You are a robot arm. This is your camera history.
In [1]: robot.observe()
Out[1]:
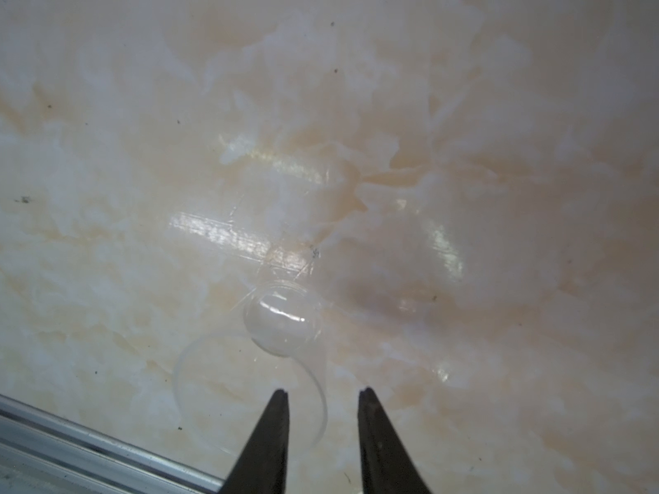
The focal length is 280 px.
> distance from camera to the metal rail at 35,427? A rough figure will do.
Approx. 18 centimetres
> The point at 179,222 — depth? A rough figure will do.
Approx. 12 centimetres
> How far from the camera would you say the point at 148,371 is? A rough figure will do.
Approx. 16 centimetres
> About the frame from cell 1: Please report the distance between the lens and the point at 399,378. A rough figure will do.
Approx. 14 centimetres
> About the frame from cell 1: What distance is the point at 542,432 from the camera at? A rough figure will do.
Approx. 14 centimetres
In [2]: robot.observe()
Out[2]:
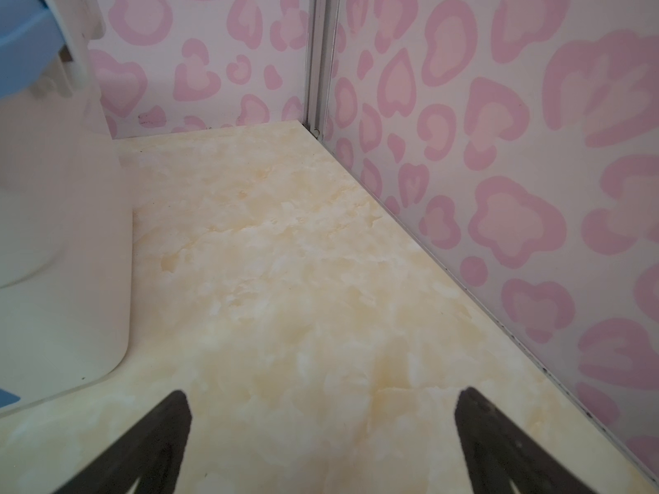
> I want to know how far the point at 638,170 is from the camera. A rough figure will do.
Approx. 20 centimetres
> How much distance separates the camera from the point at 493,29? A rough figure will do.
Approx. 26 centimetres
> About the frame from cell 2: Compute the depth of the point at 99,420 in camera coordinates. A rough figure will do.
Approx. 16 centimetres
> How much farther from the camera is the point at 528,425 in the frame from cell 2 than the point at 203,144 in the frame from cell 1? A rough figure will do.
9 centimetres
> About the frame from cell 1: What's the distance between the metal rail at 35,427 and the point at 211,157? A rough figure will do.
Approx. 23 centimetres
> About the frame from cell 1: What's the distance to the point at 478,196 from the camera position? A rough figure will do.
Approx. 11 centimetres
